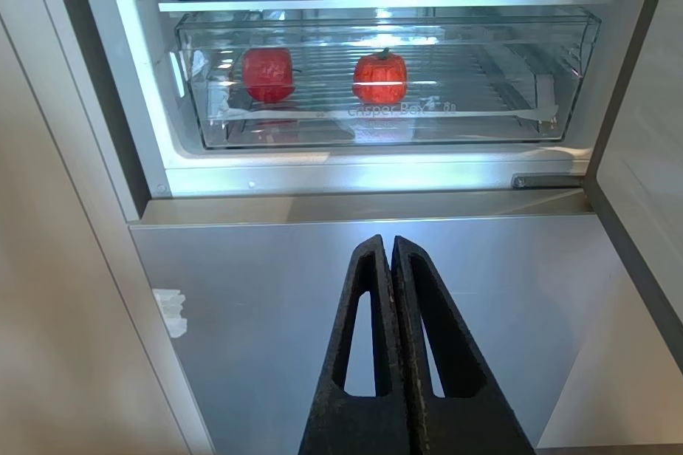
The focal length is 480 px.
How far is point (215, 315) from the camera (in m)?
0.666
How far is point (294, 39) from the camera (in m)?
0.550
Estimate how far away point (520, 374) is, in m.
0.766
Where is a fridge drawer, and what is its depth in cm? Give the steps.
Position in the image: (384, 80)
Edges: (180, 81), (584, 72)
Span in pixels = √((584 − 180)² + (81 − 72)²) = 404 px
Physical span ≈ 46.4 cm
Depth = focal length × physical span / span in pixels = 480 × 46.4 / 404 = 55.1 cm
